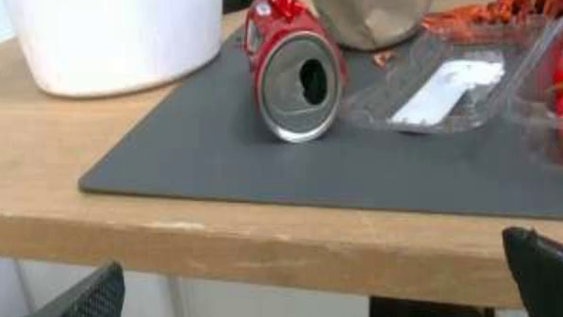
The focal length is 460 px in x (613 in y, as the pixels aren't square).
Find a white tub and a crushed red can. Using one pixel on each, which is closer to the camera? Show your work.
White tub: pixel (110, 21), depth ≈ 37.8 cm
Crushed red can: pixel (295, 61), depth ≈ 28.2 cm
Depths: 28.2 < 37.8
Closer to the camera: crushed red can
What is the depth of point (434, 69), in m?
0.375
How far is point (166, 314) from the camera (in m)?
1.128
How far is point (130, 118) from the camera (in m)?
0.370
